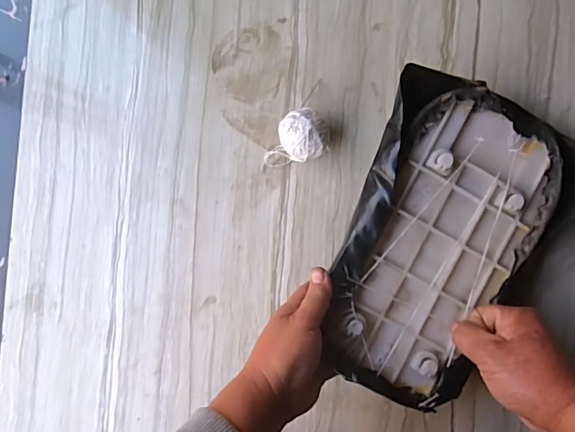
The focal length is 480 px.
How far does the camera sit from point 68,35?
0.59 meters

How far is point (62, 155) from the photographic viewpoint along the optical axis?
0.58 m

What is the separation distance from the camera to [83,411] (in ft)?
1.85

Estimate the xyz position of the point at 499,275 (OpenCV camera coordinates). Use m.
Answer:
(0.197, 0.055, 0.436)

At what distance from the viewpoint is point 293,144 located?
1.564ft

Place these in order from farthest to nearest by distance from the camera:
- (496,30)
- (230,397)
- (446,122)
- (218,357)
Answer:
(218,357) > (496,30) > (446,122) > (230,397)

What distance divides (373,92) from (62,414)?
506 millimetres

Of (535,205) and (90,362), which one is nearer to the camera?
(535,205)

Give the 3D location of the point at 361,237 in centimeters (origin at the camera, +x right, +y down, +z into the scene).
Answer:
(6.7, 1.9, 42.6)

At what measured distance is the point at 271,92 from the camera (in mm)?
530

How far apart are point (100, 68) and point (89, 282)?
25.0 cm

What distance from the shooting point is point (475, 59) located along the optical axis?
485mm

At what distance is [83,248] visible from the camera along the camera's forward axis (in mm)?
572

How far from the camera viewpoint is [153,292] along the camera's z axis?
55.1cm

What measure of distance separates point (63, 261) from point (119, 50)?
255mm

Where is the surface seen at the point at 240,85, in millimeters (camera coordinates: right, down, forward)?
(-52, -145, 538)

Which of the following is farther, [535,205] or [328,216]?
[328,216]

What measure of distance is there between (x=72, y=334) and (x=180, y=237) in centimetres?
17.4

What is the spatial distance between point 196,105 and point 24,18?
252 mm

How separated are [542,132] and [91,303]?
1.676 ft

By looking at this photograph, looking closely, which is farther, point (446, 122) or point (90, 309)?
point (90, 309)

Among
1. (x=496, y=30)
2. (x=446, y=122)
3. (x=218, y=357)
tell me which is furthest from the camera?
(x=218, y=357)

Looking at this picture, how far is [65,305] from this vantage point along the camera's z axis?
0.57m
